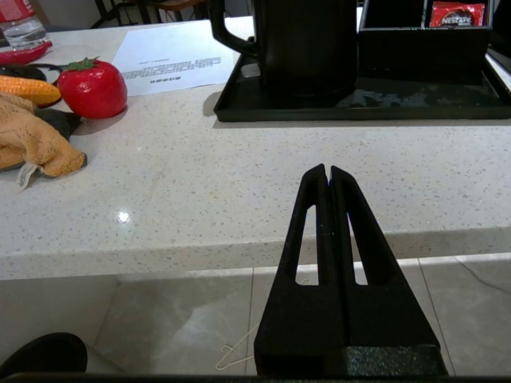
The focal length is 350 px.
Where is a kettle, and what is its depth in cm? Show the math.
Location: (303, 47)
Endpoints: (230, 48), (356, 48)
Size in pixels = 356 - 230 = 126 px
True size ≈ 16.1 cm
Distance from the camera = focal length × true size / size in pixels = 350 × 16.1 / 126 = 44.7 cm
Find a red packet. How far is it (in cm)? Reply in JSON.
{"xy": [447, 15], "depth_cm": 46.8}
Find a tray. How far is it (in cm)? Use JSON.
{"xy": [393, 94], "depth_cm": 44.5}
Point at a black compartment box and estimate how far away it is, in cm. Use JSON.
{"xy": [402, 46], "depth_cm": 45.7}
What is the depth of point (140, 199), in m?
0.343
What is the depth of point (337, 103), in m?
0.439
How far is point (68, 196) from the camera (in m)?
0.354
